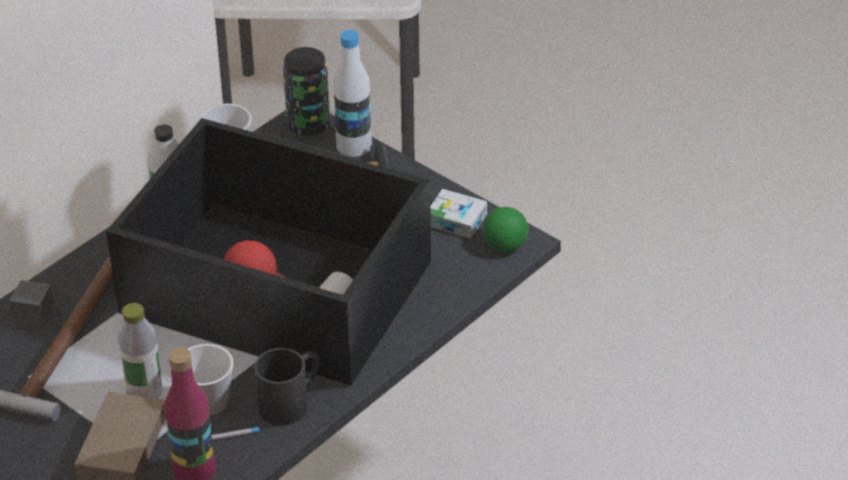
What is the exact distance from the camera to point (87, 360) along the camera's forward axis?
119.54 inches

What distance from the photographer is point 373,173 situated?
3.107m

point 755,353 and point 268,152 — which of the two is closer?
point 268,152

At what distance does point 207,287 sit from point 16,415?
337 millimetres

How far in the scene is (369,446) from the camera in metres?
3.732

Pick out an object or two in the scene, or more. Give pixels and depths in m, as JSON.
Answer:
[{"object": "ball", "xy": [505, 229], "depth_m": 3.166}, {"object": "bottle", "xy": [352, 99], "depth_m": 3.323}]

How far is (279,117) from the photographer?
3485 mm

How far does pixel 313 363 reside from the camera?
296.3 cm

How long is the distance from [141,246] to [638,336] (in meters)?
1.288

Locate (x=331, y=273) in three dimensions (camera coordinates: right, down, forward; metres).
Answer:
(-0.147, 0.053, 3.174)

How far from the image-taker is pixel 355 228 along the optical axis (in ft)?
10.501

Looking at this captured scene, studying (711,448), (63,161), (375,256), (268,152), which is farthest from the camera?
(711,448)

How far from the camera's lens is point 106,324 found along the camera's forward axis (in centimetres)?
309.5

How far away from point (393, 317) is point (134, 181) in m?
0.761

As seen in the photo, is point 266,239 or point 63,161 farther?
point 63,161

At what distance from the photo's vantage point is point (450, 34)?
185.58 inches

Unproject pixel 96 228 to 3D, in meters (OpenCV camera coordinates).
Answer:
(-0.591, -0.021, 3.615)

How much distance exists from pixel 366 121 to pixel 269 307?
0.525 metres
